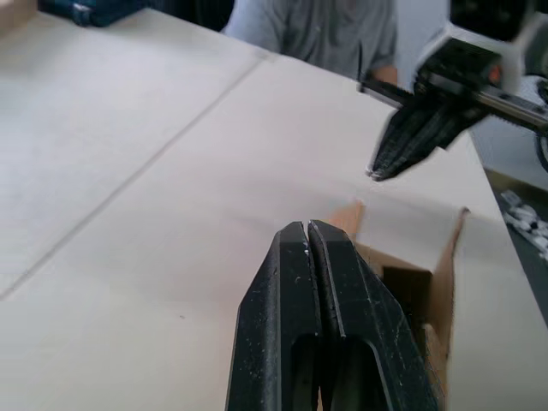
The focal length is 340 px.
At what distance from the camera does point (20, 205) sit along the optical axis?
0.771 feet

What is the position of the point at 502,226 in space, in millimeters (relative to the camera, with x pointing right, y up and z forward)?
(239, -24, 348)

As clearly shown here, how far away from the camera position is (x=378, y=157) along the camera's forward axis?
201 mm

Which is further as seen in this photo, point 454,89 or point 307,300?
point 454,89

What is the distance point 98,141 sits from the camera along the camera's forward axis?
0.31 meters

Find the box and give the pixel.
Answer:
(411, 274)

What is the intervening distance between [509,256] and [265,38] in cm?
67.1

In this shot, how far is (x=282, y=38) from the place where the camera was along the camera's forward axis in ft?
2.66

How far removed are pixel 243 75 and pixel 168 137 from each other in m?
0.21

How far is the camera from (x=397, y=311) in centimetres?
6.2

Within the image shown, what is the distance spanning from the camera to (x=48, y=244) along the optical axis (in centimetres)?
21.9

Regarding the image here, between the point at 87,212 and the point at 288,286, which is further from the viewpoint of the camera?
the point at 87,212

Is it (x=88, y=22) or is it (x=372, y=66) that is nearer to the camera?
(x=88, y=22)

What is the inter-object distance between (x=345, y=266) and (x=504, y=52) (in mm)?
191

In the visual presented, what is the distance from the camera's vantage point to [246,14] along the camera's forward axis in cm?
75.2

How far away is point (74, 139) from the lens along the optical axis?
0.986 ft

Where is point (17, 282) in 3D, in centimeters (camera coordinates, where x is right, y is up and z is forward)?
(-15.2, -4.7, 19.6)

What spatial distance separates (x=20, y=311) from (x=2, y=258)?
42mm
